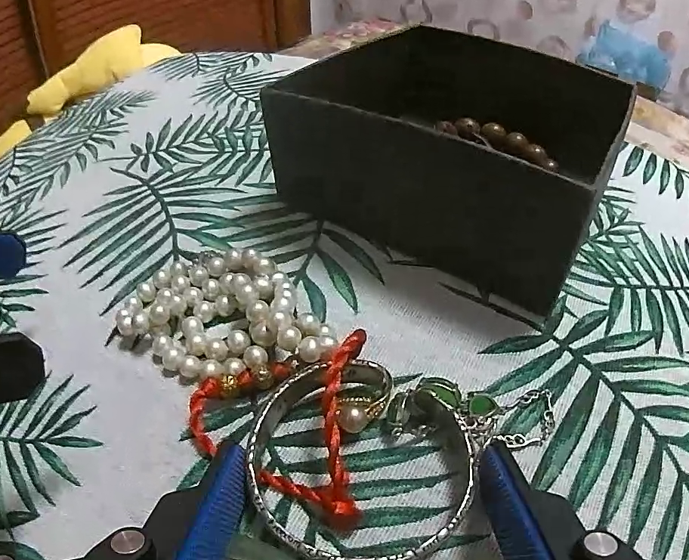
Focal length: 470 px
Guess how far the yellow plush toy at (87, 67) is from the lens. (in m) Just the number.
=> 0.576
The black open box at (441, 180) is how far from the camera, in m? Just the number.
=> 0.148
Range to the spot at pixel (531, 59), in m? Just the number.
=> 0.212
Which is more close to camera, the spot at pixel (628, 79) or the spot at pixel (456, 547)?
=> spot at pixel (456, 547)
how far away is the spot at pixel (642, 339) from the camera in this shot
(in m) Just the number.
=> 0.148
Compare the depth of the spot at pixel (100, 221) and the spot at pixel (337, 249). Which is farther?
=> spot at pixel (100, 221)
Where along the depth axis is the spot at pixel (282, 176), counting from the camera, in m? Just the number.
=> 0.198
